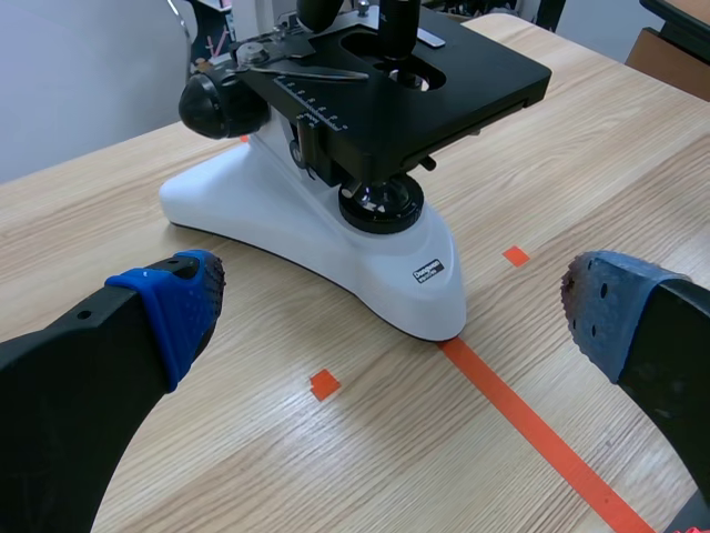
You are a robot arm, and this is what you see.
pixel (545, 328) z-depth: 35.6 centimetres
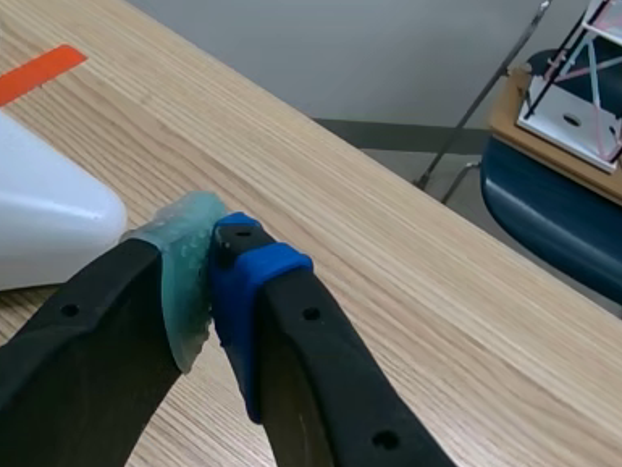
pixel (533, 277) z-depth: 37.2 centimetres
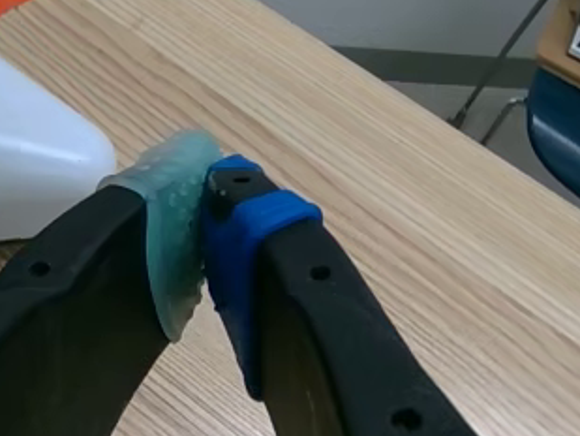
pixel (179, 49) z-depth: 37.7 centimetres
